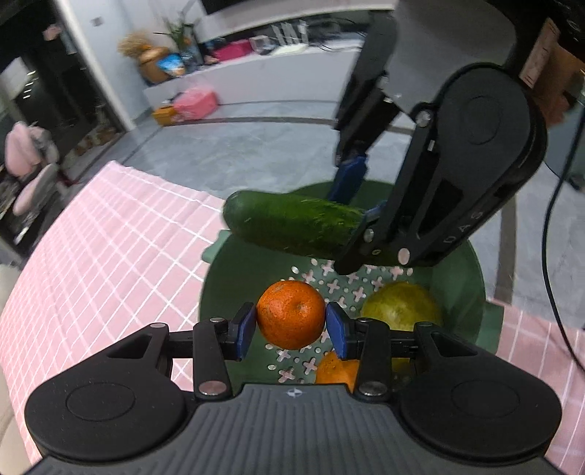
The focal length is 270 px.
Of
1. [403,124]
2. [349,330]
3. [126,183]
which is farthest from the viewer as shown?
[403,124]

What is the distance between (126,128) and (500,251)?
10.829 feet

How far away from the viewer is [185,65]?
176.1 cm

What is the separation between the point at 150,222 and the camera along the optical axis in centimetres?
39.0

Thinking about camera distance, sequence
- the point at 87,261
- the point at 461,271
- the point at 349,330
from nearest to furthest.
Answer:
1. the point at 349,330
2. the point at 461,271
3. the point at 87,261

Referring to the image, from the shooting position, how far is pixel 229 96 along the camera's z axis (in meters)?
1.77

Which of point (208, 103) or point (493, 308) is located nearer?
point (493, 308)

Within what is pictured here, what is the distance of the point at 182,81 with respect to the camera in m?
1.83

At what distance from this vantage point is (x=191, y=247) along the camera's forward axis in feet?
1.07

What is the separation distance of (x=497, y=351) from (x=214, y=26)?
238.6 cm

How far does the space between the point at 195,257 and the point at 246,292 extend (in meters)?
0.12

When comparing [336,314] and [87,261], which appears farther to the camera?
[87,261]

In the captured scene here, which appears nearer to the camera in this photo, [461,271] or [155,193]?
[461,271]

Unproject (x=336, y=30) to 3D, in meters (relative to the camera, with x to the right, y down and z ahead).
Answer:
(0.239, -1.261, 1.241)

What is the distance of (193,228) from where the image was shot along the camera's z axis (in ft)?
1.14

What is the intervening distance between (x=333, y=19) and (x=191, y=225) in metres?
1.59

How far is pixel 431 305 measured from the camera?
159mm

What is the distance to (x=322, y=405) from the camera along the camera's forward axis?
0.179 feet

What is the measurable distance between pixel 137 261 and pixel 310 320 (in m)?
0.31

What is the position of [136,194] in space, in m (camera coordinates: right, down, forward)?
(-0.311, -0.099, 0.466)

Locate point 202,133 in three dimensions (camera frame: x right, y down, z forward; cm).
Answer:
(-60.9, -72.8, 162.0)

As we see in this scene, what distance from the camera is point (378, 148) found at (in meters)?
1.04

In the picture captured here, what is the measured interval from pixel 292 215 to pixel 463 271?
0.387 feet
